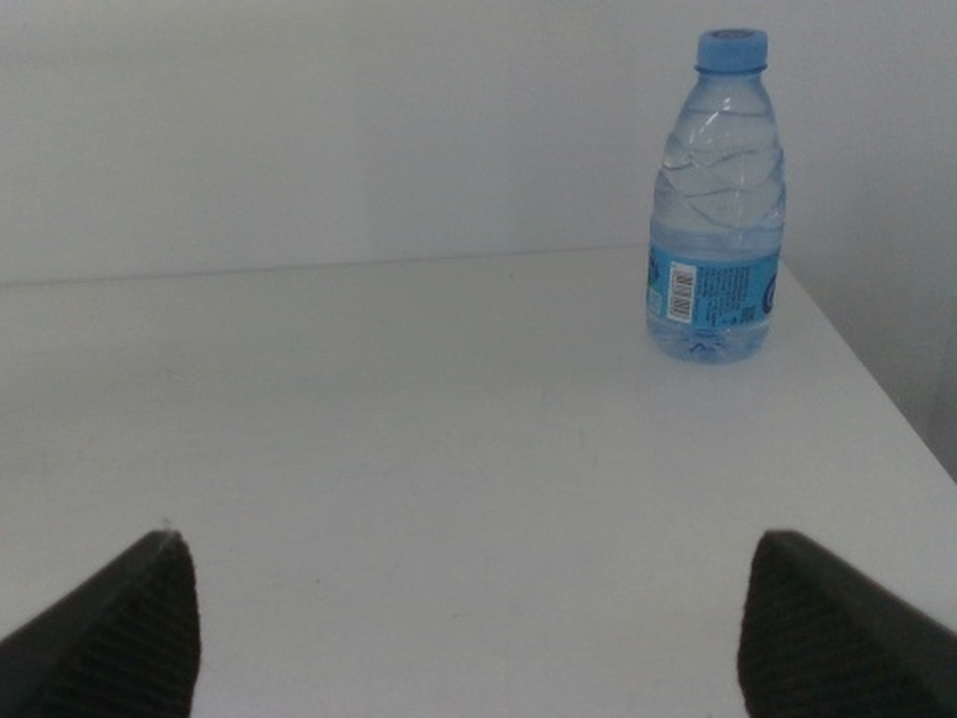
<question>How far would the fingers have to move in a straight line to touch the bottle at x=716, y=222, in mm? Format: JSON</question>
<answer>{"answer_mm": 364}</answer>
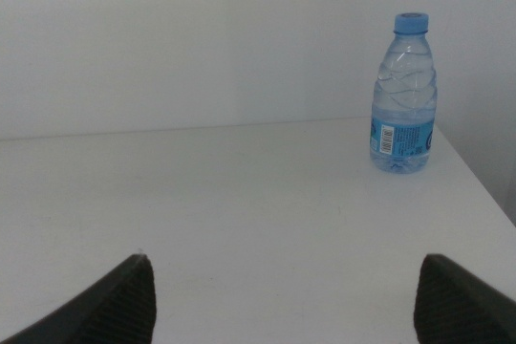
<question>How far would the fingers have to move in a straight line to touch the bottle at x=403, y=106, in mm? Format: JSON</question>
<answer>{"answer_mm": 364}</answer>
